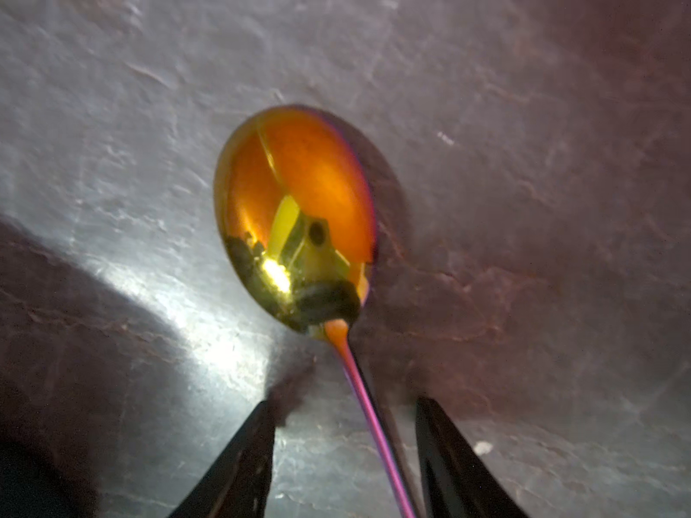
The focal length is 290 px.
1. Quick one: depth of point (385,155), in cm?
Approx. 7.8 centimetres
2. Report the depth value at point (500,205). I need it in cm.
Approx. 8.2 centimetres
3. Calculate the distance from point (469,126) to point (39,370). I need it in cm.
Approx. 14.8 centimetres
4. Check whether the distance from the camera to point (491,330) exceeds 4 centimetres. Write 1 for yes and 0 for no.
1
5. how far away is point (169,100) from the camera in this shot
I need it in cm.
Approx. 7.4 centimetres
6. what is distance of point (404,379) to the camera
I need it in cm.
Approx. 9.6 centimetres
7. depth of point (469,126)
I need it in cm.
Approx. 7.6 centimetres
